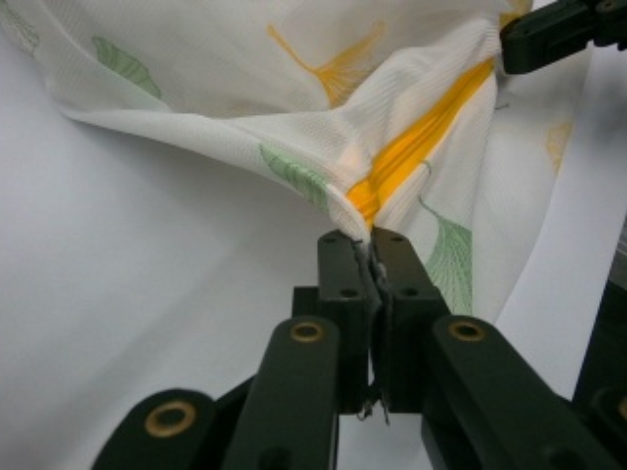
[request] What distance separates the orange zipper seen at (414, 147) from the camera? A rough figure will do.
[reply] About 18 centimeters.
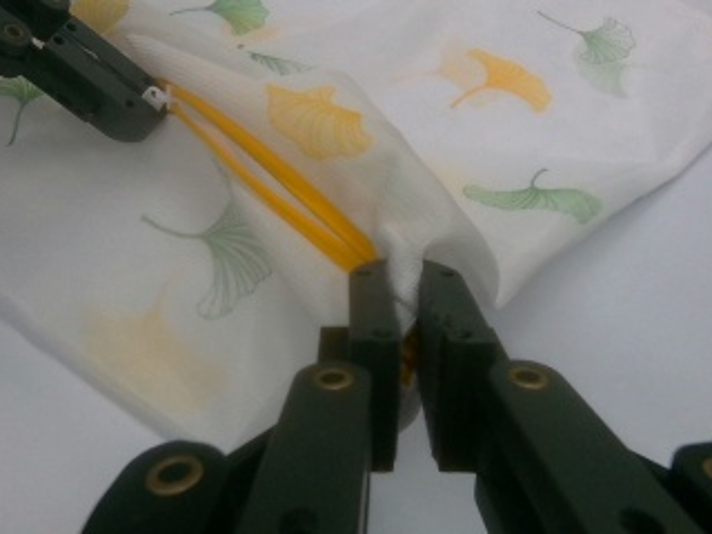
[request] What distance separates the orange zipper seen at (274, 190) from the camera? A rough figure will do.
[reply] About 16 centimeters.
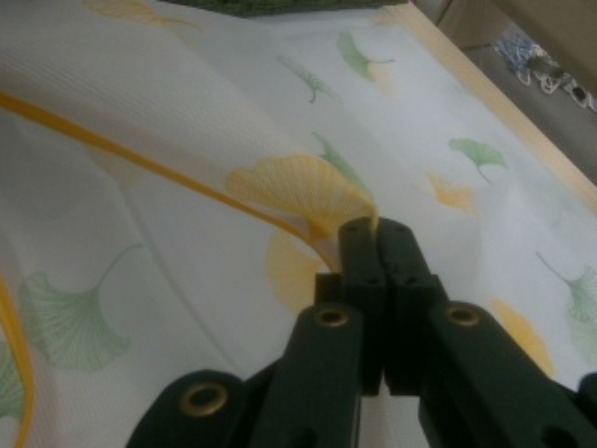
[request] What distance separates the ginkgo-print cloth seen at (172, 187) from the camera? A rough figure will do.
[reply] About 23 centimeters.
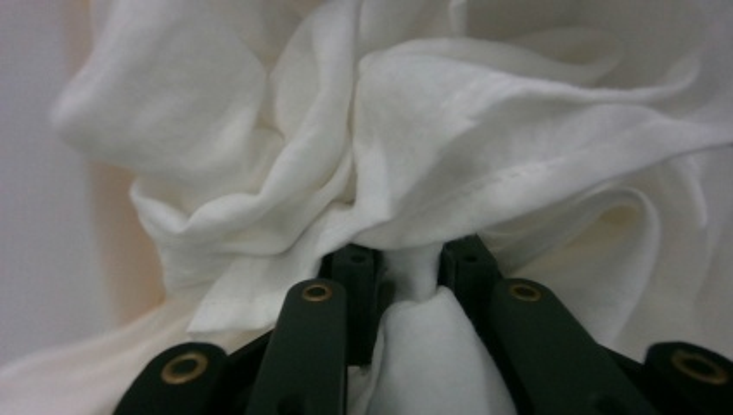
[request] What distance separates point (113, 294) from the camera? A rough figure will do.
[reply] About 18 centimeters.
